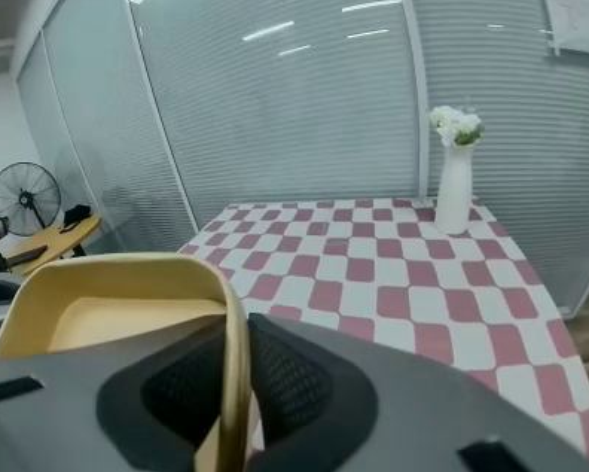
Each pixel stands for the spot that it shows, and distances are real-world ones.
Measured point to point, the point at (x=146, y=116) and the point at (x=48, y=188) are 210.4cm apart.
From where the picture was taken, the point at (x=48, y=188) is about 153.3cm away.
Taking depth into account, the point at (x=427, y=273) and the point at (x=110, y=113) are 159.8cm apart.
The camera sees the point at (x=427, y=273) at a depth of 48.1cm.
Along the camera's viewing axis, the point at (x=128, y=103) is 83.2cm out.
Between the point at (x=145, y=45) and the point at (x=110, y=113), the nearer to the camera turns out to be the point at (x=145, y=45).
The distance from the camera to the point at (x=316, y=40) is 57.5cm.
